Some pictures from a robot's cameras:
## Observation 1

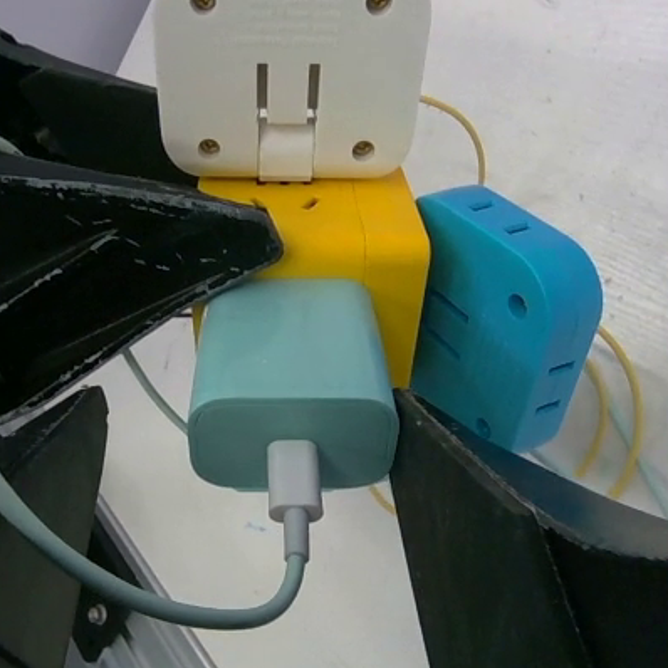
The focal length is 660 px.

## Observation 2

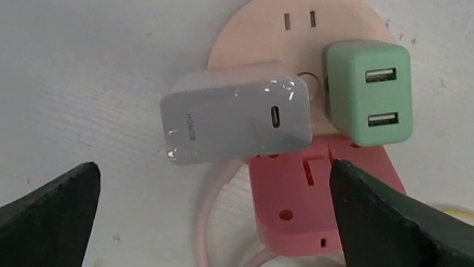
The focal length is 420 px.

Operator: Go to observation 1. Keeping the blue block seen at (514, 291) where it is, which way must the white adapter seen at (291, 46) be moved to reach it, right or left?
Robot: Right
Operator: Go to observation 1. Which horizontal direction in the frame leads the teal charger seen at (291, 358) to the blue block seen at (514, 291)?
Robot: Right
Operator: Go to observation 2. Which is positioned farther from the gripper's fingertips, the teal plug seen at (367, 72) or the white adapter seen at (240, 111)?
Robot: The teal plug
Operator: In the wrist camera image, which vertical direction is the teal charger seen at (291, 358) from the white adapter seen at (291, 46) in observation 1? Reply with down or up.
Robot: Down
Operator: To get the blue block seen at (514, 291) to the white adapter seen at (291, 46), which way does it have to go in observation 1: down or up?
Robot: Up
